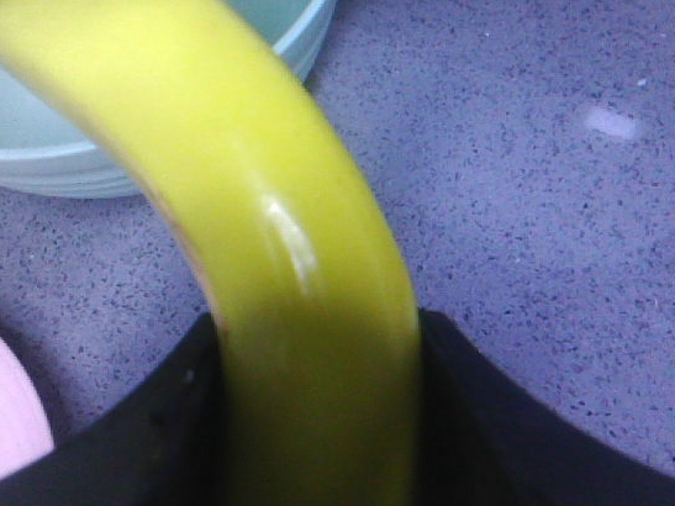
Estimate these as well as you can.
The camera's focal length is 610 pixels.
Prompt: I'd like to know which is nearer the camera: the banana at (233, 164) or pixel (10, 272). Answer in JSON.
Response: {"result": "banana at (233, 164)"}

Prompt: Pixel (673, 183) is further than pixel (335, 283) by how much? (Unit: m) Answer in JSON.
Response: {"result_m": 0.179}

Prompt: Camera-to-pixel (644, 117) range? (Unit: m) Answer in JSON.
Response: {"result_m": 0.283}

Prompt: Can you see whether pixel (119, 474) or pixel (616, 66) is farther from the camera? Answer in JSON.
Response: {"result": "pixel (616, 66)"}

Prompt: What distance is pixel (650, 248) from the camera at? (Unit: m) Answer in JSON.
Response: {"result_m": 0.261}

